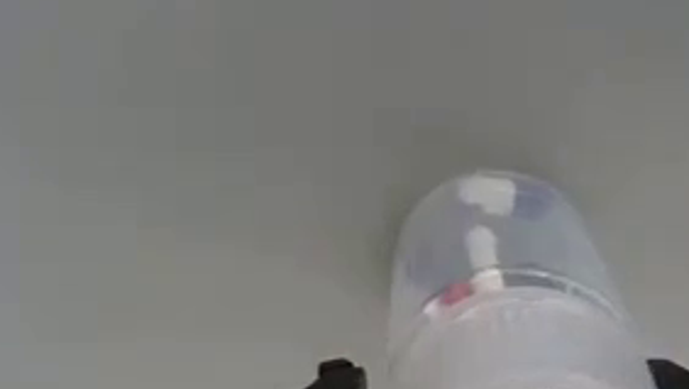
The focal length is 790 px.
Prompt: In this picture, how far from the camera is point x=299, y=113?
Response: approx. 13.7 cm

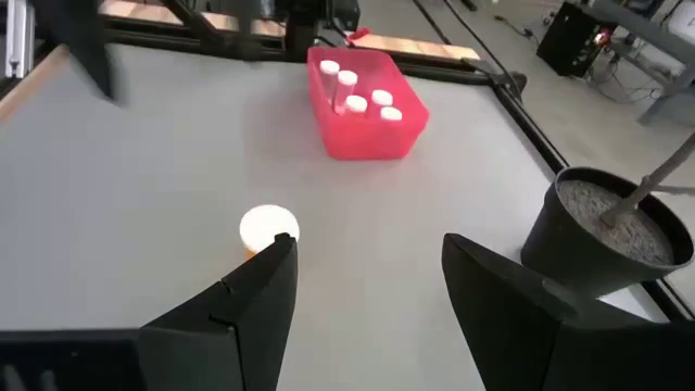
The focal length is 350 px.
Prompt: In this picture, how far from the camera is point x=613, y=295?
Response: approx. 36.4 cm

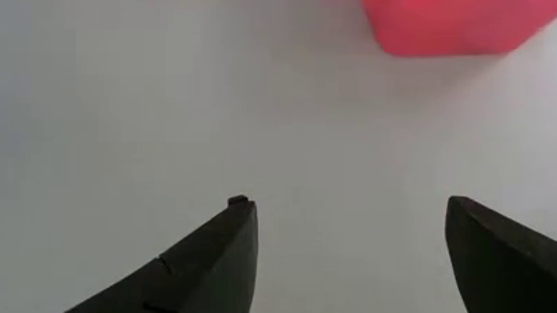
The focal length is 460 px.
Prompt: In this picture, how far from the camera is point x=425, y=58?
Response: approx. 29.2 cm

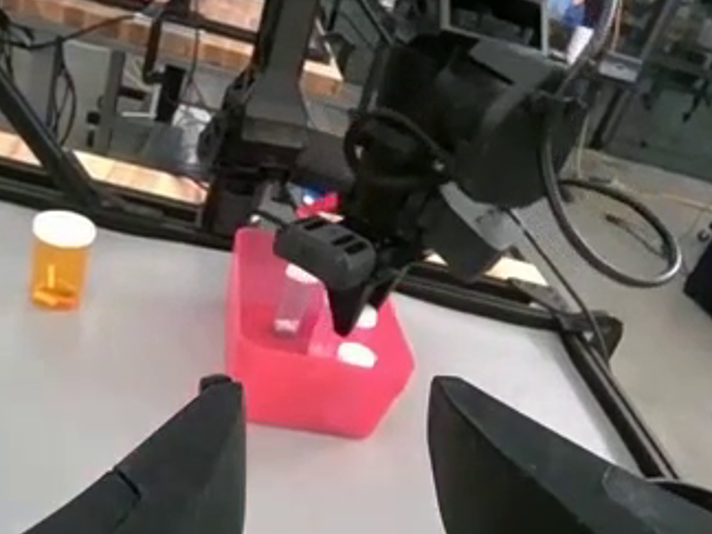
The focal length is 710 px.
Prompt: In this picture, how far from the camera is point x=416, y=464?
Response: approx. 51.1 cm

